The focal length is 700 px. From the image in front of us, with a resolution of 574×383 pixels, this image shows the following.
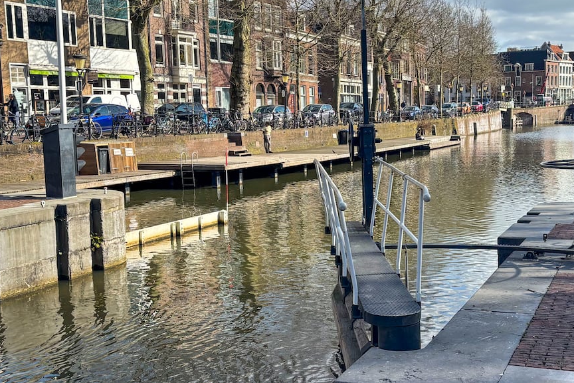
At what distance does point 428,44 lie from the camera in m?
56.8

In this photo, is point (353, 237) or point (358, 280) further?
point (353, 237)

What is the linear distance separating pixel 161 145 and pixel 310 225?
10.9 m

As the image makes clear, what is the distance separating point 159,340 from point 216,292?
2202mm

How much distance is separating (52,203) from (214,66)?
1517 inches

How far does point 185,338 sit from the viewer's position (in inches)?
364

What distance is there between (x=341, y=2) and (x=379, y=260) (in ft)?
106

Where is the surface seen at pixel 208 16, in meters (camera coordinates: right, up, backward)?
(-5.34, 12.16, -48.82)

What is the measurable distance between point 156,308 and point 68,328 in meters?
1.24

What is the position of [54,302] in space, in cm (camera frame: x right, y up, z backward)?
(-348, -168, -1119)

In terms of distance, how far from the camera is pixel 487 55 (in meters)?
67.4

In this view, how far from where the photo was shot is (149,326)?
9821 millimetres

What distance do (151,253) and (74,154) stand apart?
2.48m

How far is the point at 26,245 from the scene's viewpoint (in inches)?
457

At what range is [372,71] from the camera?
5003cm

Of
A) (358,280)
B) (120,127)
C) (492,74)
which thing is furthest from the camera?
(492,74)

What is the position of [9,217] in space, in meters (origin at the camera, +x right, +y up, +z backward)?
(-4.18, -0.37, -11.24)

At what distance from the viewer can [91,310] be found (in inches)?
423

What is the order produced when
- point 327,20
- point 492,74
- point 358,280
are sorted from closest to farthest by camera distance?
point 358,280 < point 327,20 < point 492,74

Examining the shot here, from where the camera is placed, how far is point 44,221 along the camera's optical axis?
11.9 meters

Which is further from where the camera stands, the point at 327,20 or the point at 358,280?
the point at 327,20

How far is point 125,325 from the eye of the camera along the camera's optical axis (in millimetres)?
9969

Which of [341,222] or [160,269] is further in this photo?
[160,269]
